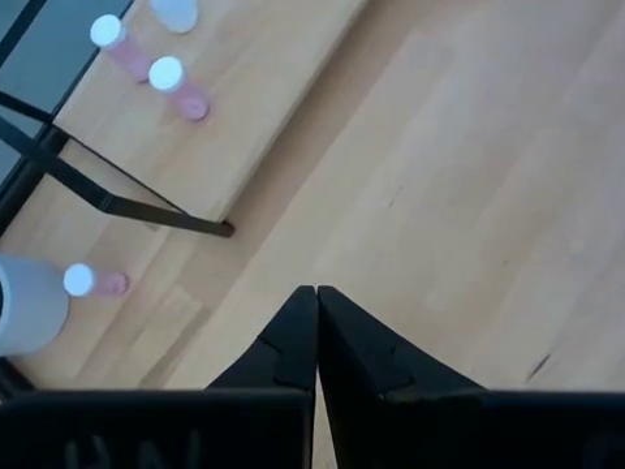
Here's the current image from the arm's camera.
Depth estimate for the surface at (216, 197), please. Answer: ~13.7 in
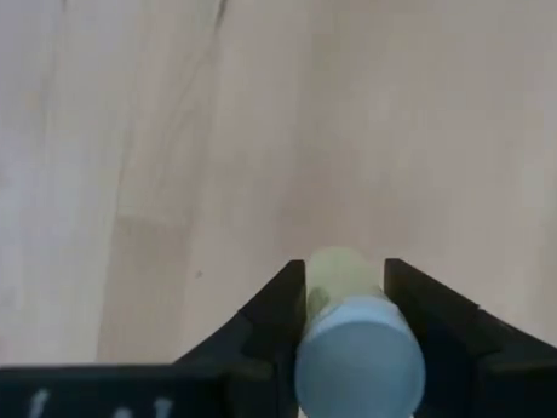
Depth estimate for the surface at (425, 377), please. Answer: ~2.9 in
